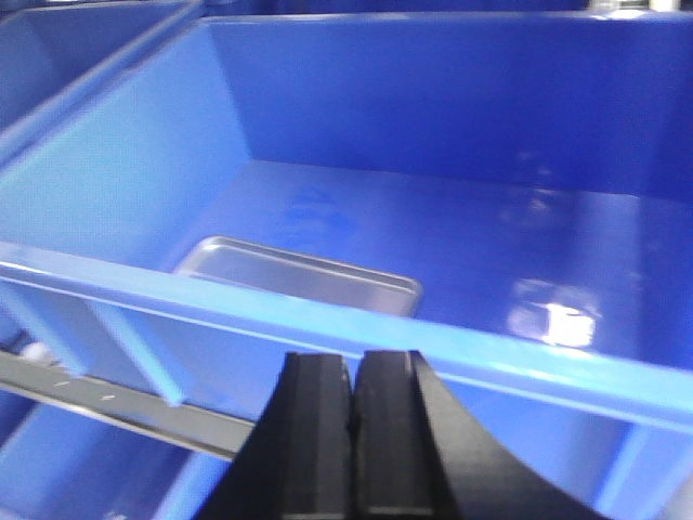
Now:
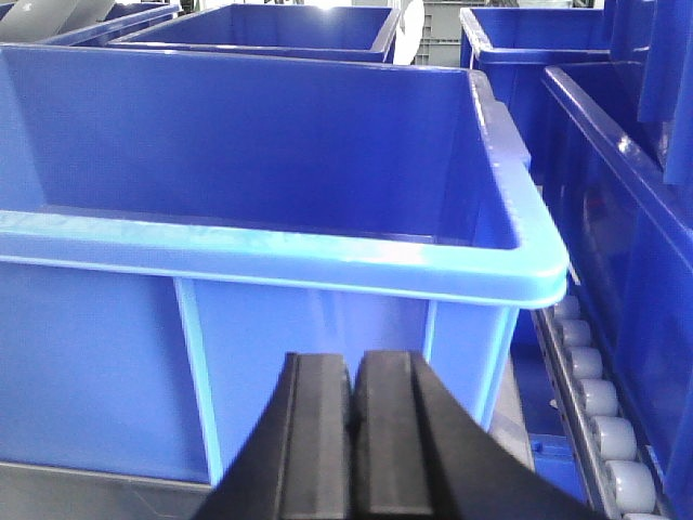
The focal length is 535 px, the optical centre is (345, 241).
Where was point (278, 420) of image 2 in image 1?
on the gripper
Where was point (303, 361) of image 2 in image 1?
on the gripper
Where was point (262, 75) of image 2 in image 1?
[452, 34]
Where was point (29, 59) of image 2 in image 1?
[228, 31]
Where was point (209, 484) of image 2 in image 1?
hidden
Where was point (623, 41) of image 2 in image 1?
out of view
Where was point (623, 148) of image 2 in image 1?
out of view
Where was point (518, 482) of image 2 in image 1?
on the gripper
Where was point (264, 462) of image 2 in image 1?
on the gripper
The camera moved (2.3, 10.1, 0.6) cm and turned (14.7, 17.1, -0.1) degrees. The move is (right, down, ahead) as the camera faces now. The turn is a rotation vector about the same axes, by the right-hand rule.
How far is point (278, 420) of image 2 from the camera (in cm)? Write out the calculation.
Same point in image 1: it moves with the camera, so can't triangulate
Depth ≈ 8.9 cm
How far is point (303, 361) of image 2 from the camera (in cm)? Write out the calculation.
Same point in image 1: it moves with the camera, so can't triangulate
Depth ≈ 10.5 cm
